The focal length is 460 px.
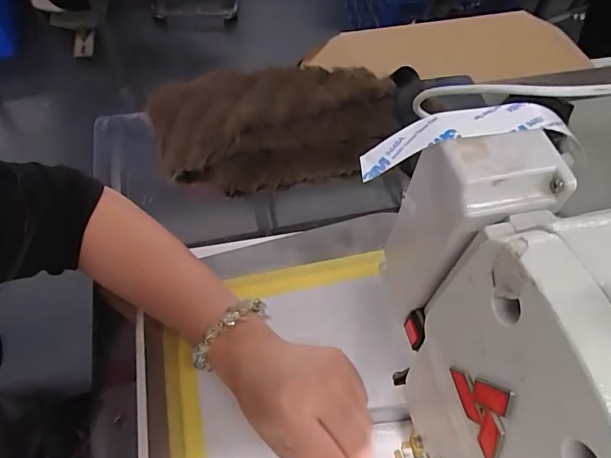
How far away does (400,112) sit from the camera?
1.629 ft

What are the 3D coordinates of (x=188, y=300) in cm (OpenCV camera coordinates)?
(-8.7, 5.3, 34.2)

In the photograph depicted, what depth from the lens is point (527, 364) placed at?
0.151 meters

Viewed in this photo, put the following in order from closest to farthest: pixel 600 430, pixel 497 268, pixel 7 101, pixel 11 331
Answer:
pixel 600 430, pixel 497 268, pixel 11 331, pixel 7 101

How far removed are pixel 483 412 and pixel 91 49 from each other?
2.070 meters

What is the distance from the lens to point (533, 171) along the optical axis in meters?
0.181

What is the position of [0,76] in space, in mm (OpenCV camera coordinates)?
(-1139, -569, 1713)

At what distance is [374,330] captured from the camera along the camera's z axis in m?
0.377

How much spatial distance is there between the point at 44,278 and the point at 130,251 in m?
0.308

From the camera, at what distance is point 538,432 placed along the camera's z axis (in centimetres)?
14.9

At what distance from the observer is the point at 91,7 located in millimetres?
1659

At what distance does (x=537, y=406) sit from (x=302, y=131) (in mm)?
375

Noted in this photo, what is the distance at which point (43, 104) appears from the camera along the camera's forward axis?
177.3 centimetres

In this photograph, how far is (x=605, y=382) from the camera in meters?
0.126

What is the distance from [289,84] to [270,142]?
2.86 inches

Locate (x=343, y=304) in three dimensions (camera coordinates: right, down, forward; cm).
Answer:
(3.2, 6.3, 38.6)

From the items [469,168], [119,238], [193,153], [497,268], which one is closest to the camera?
[497,268]

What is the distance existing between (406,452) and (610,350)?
0.257 m

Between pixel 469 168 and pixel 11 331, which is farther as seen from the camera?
pixel 11 331

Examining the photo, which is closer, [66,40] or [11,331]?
[11,331]

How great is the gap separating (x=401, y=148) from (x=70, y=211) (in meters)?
0.284

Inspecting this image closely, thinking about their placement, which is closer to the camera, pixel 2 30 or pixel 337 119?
pixel 337 119

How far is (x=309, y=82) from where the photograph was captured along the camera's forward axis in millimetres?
499
